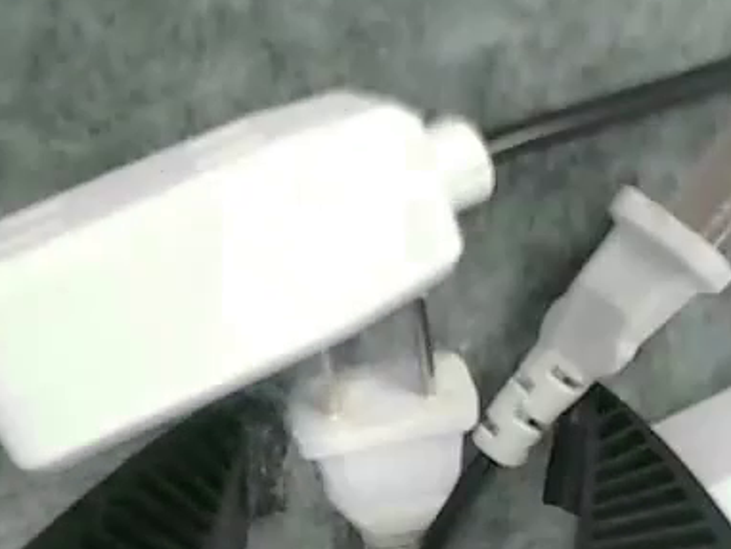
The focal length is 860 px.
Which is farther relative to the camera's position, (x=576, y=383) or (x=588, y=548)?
(x=576, y=383)

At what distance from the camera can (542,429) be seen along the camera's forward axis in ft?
0.385

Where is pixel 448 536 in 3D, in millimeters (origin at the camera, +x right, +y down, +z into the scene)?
(11, 35, 117)

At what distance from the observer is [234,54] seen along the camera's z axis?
0.334ft

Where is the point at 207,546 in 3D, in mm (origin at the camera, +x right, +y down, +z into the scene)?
(-18, 30, 96)

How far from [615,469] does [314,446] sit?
36 millimetres

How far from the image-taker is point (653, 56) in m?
0.113

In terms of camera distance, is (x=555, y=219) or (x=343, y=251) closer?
(x=343, y=251)

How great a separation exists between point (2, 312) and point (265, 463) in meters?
0.050

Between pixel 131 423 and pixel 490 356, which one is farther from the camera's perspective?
pixel 490 356

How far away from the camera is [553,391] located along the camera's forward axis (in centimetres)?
11.3

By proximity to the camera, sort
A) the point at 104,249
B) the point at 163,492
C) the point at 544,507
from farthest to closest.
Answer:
the point at 544,507 > the point at 163,492 > the point at 104,249

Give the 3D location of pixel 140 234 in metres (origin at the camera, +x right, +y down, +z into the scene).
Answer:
(-0.020, -0.004, 0.077)

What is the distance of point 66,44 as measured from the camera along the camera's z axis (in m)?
0.098

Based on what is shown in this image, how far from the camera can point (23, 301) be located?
0.076 meters

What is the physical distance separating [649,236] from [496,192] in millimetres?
20

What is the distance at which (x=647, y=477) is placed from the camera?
3.98 inches

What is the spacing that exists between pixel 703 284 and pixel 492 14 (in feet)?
0.137

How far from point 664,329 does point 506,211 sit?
31 millimetres

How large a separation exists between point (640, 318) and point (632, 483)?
2.0cm

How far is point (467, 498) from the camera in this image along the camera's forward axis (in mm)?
117

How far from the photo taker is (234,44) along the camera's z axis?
4.00 inches

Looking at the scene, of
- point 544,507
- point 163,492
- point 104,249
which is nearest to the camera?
point 104,249
